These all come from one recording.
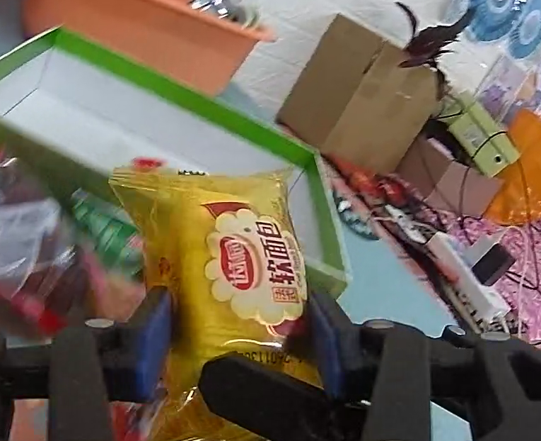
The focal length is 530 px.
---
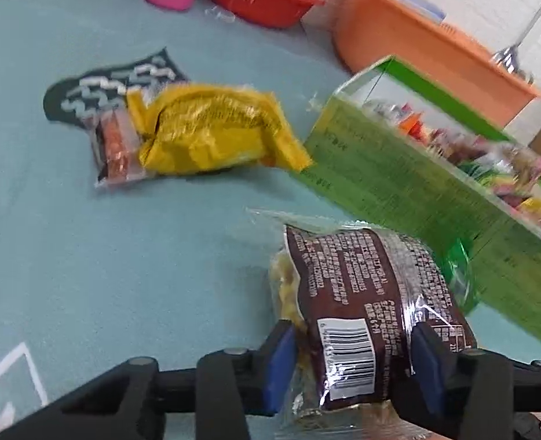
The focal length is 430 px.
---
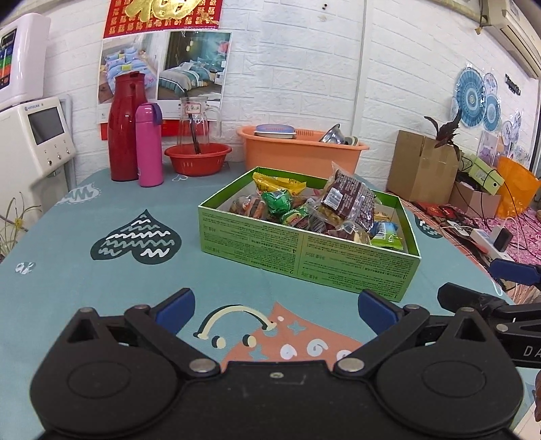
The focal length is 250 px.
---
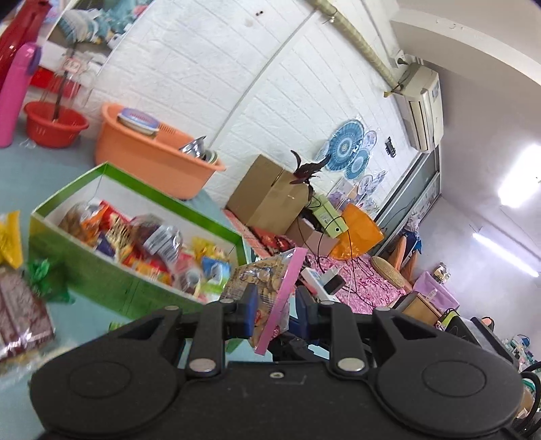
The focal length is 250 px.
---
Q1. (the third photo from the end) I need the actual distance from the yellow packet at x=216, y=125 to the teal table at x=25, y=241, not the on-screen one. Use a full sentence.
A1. In the real scene, the yellow packet at x=216, y=125 and the teal table at x=25, y=241 are separated by 0.116 meters, point to point.

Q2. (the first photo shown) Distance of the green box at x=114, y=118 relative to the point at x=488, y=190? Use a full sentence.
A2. distance from the point at x=488, y=190 to the green box at x=114, y=118 is roughly 0.982 meters

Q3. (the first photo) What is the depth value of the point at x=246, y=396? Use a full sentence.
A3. The point at x=246, y=396 lies at roughly 0.118 meters from the camera.

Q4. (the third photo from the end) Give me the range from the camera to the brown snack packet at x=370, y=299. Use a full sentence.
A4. As far as I can tell, the brown snack packet at x=370, y=299 is 0.147 meters from the camera.

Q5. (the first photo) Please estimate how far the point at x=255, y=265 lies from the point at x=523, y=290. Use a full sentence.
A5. The Euclidean distance from the point at x=255, y=265 to the point at x=523, y=290 measures 1.014 meters.

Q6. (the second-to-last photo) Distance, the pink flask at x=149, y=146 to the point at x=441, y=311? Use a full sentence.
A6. From the pink flask at x=149, y=146 to the point at x=441, y=311 it is 0.615 meters.

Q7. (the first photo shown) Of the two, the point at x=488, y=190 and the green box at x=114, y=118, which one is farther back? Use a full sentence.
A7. Seen from the camera, of the point at x=488, y=190 and the green box at x=114, y=118 the further one is the point at x=488, y=190.

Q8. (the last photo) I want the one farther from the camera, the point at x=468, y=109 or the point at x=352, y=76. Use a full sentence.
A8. For the point at x=468, y=109 versus the point at x=352, y=76, the deeper object is the point at x=468, y=109.

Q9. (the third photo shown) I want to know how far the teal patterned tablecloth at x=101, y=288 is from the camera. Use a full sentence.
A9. The estimated depth of the teal patterned tablecloth at x=101, y=288 from the camera is 0.245 meters.

